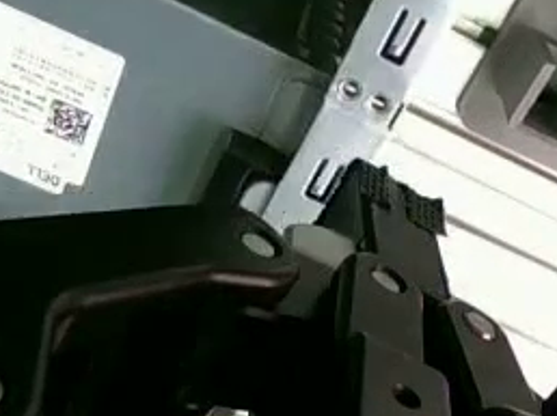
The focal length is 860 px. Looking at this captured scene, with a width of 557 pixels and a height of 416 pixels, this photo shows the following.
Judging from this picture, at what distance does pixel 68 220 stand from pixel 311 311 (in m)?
0.034

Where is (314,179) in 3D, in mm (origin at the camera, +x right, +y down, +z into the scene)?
(8, -6, 198)

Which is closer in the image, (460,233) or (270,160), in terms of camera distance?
(270,160)

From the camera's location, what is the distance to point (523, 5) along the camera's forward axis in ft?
1.113

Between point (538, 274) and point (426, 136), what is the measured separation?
0.298 ft

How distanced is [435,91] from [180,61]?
0.184 meters

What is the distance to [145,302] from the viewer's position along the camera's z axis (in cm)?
9.6

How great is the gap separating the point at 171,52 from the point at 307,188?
1.76 inches

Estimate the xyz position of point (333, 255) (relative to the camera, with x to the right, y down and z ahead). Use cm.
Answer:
(0.9, 0.8, 13.3)

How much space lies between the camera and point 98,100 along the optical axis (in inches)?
8.31

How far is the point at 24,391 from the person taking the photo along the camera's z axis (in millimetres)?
74

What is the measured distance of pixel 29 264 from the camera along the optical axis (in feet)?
0.295

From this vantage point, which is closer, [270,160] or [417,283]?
[417,283]

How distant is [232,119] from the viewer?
20.9 centimetres

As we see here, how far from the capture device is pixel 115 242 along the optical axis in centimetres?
10.0

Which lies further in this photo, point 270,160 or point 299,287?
point 270,160

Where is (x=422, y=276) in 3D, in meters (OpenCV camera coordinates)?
(0.023, 0.011, 0.134)

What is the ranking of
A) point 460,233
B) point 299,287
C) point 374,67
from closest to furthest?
point 299,287
point 374,67
point 460,233

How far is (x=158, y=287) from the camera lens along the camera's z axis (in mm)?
97

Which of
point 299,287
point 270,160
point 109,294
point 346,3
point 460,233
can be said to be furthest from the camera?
point 460,233

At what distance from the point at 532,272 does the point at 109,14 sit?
268 mm

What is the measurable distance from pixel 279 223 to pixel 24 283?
0.396 ft

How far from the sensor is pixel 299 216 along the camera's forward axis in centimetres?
20.4
